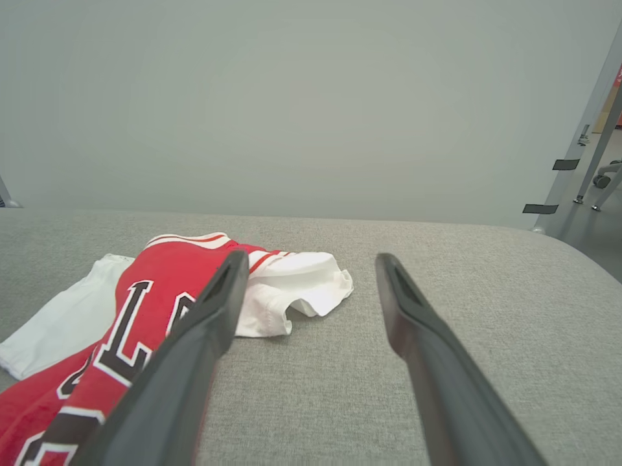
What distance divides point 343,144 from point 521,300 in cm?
39.5

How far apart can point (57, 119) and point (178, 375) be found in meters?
0.749

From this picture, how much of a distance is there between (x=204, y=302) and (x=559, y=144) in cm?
70.3

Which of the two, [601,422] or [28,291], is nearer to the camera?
[601,422]

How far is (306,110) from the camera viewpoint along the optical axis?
1.830ft

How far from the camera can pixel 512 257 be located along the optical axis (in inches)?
14.05

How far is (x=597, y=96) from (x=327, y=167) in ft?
1.528

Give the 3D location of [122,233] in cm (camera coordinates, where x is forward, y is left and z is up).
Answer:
(36.2, 22.2, -0.1)

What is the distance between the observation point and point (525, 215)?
648mm

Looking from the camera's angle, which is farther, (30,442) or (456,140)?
(456,140)

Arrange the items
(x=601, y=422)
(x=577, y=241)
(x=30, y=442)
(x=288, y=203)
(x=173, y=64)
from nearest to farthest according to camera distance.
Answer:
(x=30, y=442), (x=601, y=422), (x=173, y=64), (x=288, y=203), (x=577, y=241)

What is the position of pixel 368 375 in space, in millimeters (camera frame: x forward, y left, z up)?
(215, -39, -96)

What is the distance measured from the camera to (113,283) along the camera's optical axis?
10.94 inches

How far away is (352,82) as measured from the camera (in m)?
0.530

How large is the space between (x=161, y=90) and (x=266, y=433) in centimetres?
57.6

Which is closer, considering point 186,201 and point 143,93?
point 143,93

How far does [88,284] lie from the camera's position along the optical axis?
274mm

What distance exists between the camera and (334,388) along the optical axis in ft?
0.677

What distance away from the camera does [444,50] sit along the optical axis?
0.499m

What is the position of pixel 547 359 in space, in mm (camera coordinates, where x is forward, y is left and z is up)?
(236, -175, -94)

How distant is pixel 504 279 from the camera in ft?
1.041

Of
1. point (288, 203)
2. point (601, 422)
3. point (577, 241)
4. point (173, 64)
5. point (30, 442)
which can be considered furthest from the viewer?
point (577, 241)

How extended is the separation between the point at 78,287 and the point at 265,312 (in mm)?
178
